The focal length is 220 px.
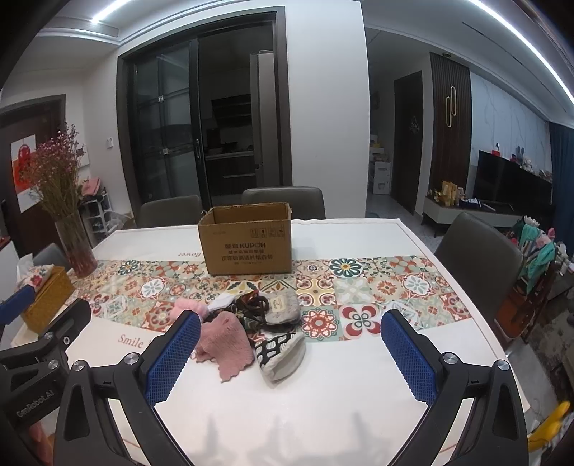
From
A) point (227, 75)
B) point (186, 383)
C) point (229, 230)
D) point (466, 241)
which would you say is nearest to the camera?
point (186, 383)

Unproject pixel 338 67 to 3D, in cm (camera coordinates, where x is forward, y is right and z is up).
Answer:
(116.5, 34.5, 128.2)

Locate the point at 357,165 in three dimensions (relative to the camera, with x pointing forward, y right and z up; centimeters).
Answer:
(153.7, 50.8, 61.9)

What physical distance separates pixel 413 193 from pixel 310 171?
1.999 meters

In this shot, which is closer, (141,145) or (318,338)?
(318,338)

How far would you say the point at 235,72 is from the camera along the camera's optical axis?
8.898 ft

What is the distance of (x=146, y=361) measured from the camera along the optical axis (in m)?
0.064

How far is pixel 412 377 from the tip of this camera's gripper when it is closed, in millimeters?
79

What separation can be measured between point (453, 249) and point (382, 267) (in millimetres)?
330

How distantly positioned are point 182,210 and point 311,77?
1.249 metres

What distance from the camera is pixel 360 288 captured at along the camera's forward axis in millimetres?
516

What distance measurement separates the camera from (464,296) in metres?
0.436

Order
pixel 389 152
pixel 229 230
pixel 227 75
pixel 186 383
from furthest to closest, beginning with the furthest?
pixel 389 152, pixel 227 75, pixel 229 230, pixel 186 383

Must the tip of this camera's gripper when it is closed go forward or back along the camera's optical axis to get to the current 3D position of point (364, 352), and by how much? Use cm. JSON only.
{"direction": "forward", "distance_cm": 22.9}

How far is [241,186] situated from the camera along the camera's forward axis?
3.591 meters

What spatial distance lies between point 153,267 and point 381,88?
4.263 metres

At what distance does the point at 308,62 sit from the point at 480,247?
153.4 cm

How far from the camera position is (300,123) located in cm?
140.3

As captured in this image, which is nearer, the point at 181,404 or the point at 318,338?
the point at 181,404

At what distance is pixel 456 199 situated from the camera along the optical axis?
2036 millimetres

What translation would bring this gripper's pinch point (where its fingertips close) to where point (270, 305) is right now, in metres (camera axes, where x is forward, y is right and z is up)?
(0.324, -0.043, -0.087)

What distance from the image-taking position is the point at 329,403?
280 mm

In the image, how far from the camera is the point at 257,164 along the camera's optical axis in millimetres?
1809

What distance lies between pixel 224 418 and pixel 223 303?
23.8 cm

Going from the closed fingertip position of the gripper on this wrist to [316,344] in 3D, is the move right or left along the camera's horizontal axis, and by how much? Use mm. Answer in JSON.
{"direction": "right", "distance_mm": 47}

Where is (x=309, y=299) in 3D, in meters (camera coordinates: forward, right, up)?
(0.496, 0.044, -0.119)
